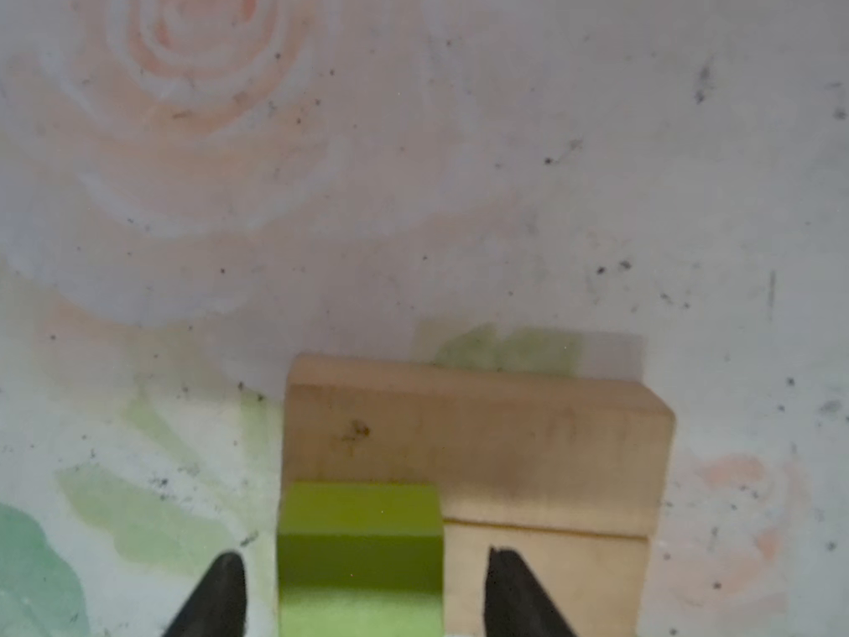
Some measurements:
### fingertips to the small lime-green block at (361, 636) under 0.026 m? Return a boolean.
True

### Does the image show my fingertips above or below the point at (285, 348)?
Below

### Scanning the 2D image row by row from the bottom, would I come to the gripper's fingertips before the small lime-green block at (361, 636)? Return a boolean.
False

